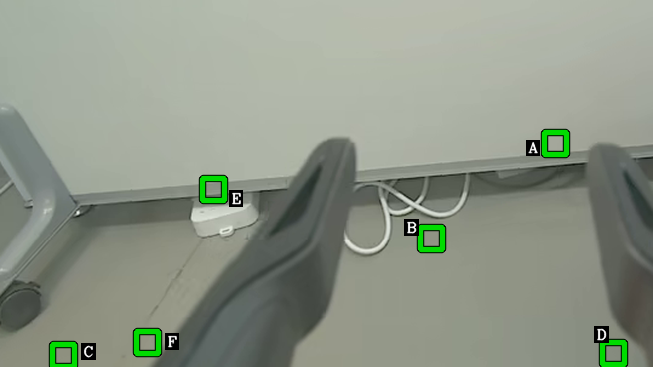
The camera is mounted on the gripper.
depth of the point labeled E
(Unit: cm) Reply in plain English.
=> The range from the camera to the point labeled E is 92.6 centimeters.
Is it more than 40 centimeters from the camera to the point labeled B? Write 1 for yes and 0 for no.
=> 1
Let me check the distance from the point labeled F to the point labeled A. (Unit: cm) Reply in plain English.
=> The direct distance between the point labeled F and the point labeled A works out to 57.1 centimeters.
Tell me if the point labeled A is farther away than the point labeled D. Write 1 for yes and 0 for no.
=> 1
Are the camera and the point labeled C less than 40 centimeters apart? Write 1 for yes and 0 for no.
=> 0
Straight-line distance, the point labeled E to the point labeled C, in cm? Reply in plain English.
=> Between the point labeled E and the point labeled C, the distance is 27.1 centimeters.
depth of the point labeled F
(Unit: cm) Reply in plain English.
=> From the look of it, the point labeled F is 81.6 centimeters from the camera.
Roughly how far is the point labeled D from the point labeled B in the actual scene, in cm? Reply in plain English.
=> distance from the point labeled D to the point labeled B is roughly 29.0 centimeters
